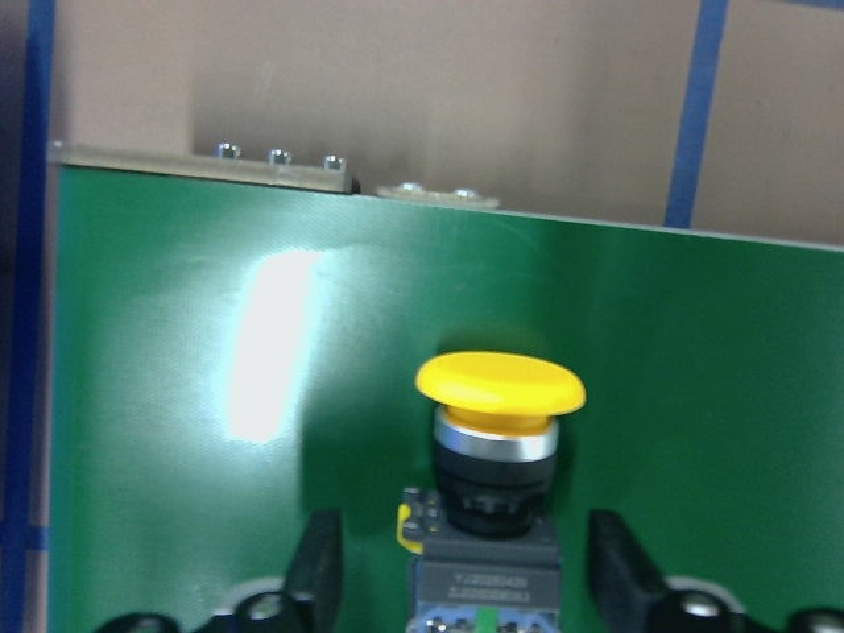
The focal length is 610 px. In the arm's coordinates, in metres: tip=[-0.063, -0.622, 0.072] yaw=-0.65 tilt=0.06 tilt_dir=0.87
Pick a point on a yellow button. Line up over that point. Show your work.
Yellow button: pixel (496, 392)
Spot straight below the gripper: (472, 538)
Offset right in the picture ≈ 0.006 m
Offset up in the picture ≈ 0.040 m
Picture right, in the arm's axes = (cos(yaw), sin(yaw)) = (cos(-0.65), sin(-0.65)) = (0.796, -0.605)
Picture up, in the arm's axes = (-sin(yaw), cos(yaw)) = (0.605, 0.796)
Move = offset right * picture right + offset up * picture up = 0.006 * (0.796, -0.605) + 0.040 * (0.605, 0.796) = (0.029, 0.028) m
Target = tip + move = (-0.063, -0.622) + (0.029, 0.028) = (-0.034, -0.594) m
Distance to move = sqrt(0.029^2 + 0.028^2) = 0.040 m
Lined up before moving (within 0.02 m)? 0.040 >= 0.02, so no
